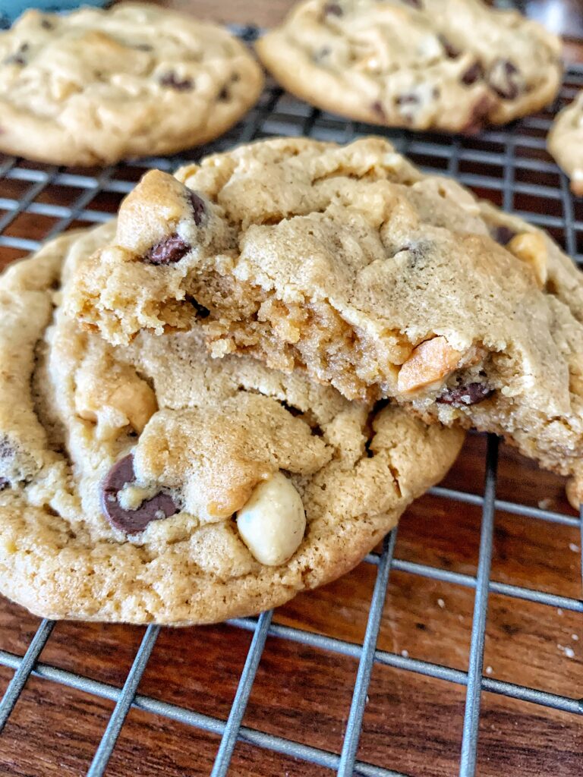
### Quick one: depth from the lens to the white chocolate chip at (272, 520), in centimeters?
13.4cm.

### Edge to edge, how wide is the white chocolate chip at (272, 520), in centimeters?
0.9cm.

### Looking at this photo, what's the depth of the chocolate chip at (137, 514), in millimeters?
135mm.

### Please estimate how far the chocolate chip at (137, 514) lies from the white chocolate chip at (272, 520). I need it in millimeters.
18mm.

